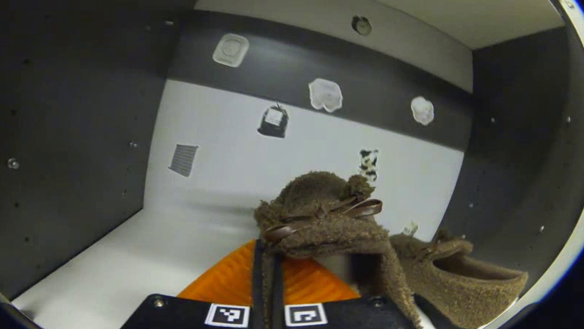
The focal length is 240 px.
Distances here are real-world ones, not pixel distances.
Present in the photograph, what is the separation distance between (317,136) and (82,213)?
0.911 feet

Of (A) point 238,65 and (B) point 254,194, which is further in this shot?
(B) point 254,194

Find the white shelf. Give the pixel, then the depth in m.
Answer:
(128, 266), 0.161 m

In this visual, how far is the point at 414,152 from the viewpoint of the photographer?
1.058ft

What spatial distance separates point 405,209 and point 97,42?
1.430 feet

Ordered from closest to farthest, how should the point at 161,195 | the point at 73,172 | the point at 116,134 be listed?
the point at 73,172, the point at 116,134, the point at 161,195

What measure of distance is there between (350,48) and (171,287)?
14.50 inches

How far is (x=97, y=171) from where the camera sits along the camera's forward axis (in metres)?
0.155

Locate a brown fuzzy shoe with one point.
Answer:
(323, 214)

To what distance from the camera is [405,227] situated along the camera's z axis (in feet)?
1.139

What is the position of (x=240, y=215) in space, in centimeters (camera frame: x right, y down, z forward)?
(-6.8, 7.9, 30.3)

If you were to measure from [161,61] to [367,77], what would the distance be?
10.34 inches

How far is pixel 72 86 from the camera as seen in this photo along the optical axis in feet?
0.303

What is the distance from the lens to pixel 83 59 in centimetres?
9.1

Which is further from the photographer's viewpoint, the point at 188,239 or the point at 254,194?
the point at 254,194

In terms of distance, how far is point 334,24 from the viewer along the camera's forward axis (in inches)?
10.30

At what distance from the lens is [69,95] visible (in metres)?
0.093

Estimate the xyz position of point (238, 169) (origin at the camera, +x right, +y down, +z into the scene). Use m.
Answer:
(-0.066, 0.008, 0.289)

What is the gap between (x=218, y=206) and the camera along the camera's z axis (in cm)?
29.7
